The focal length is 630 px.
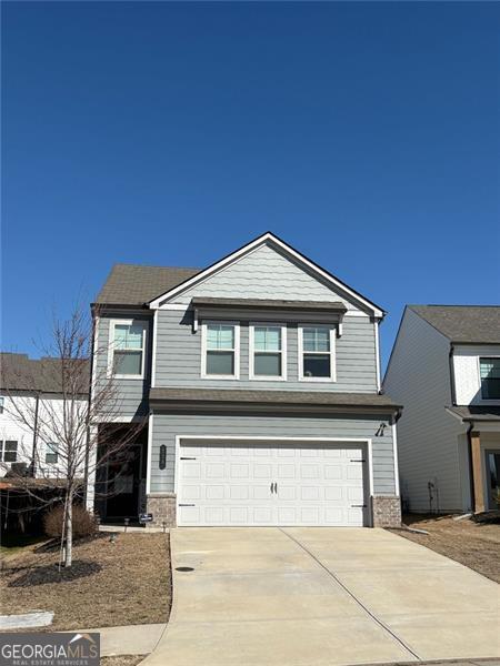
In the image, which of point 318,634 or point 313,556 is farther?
point 313,556

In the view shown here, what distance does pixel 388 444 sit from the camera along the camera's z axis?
16906mm

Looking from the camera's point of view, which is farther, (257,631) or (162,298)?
(162,298)

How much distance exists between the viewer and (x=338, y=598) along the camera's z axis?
9297mm

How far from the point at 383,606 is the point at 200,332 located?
10214 mm

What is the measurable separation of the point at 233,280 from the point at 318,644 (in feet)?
40.7

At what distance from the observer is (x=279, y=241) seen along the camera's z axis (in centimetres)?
1883

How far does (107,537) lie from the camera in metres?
14.0

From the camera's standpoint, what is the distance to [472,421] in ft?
67.1

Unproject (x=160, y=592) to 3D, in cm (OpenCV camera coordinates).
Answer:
(-137, 396, 968)

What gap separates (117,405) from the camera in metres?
17.1

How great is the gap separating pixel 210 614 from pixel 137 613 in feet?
3.33

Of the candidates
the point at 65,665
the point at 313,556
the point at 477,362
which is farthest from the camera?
the point at 477,362

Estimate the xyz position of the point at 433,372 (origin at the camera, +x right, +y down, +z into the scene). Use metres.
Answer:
(7.02, 1.51, 24.22)

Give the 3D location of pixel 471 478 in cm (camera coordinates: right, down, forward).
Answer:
(713, 470, 2039)

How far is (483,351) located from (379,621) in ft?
53.0

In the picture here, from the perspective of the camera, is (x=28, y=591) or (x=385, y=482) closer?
(x=28, y=591)

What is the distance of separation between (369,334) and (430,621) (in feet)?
35.2

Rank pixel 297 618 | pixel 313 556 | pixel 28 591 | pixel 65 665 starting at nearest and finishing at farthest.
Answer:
1. pixel 65 665
2. pixel 297 618
3. pixel 28 591
4. pixel 313 556

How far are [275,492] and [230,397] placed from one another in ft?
8.80

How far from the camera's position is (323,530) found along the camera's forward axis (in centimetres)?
1570

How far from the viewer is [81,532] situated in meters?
14.1

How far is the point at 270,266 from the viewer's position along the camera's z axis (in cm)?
1880
